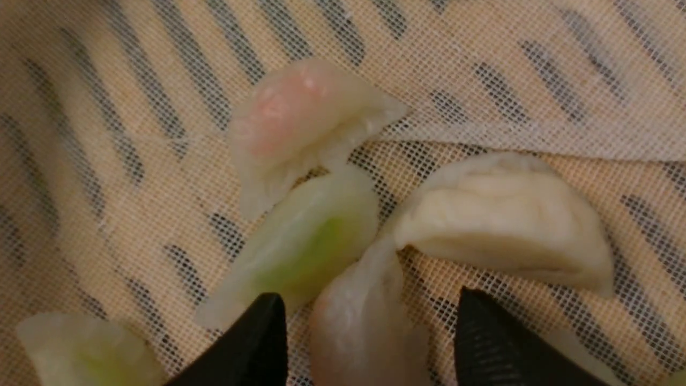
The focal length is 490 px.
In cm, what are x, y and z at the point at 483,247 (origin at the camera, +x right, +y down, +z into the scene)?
(3.1, 1.1, 11.4)

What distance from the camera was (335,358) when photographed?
11.4 centimetres

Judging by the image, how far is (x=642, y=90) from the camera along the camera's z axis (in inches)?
4.94

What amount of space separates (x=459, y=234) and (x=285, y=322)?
0.047m

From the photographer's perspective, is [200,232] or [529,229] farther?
[200,232]

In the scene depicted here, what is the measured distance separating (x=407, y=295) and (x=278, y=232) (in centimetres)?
3.7

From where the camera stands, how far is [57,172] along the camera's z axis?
0.136 metres

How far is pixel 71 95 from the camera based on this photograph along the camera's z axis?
139 millimetres

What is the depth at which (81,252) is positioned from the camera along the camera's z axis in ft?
0.443

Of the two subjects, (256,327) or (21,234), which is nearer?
(256,327)

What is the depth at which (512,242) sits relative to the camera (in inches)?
4.41

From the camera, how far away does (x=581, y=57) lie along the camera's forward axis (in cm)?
12.9

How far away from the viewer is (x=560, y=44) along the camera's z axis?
0.130 meters

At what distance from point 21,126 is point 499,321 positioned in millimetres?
136

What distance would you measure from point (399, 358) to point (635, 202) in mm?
70

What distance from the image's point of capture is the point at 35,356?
120 mm

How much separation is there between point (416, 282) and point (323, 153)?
0.136 feet

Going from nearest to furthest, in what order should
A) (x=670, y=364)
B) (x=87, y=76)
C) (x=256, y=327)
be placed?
(x=256, y=327), (x=670, y=364), (x=87, y=76)

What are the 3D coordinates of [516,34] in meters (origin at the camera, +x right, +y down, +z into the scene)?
(0.044, -0.045, 0.131)

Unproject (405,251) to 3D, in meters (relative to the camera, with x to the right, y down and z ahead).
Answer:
(0.013, 0.013, 0.126)

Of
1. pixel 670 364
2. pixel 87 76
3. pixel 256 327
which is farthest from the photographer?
pixel 87 76

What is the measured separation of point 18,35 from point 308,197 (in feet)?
0.327
